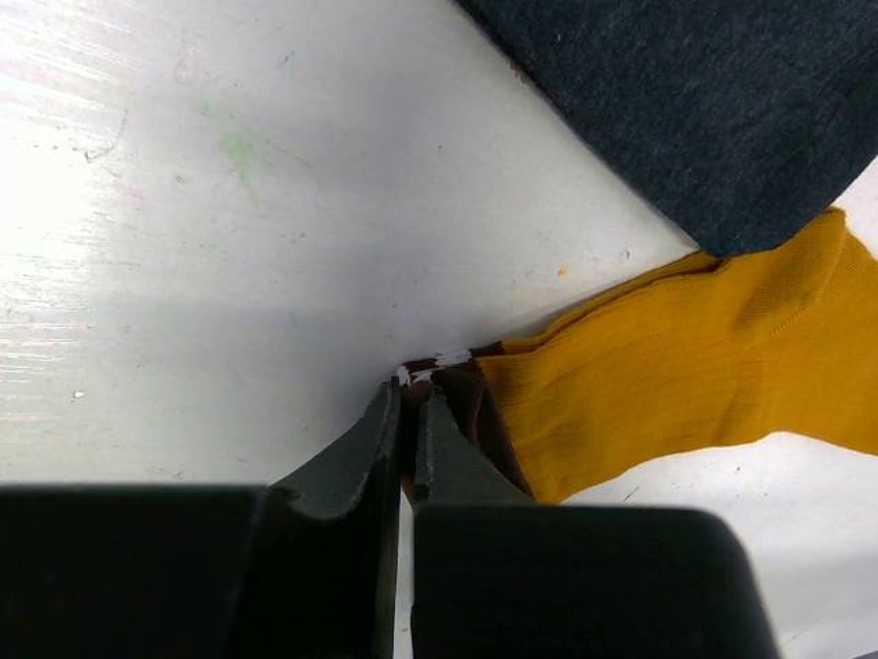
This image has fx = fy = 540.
measured fingertip distance to the ribbed mustard sock at x=708, y=350 ... 4.3 in
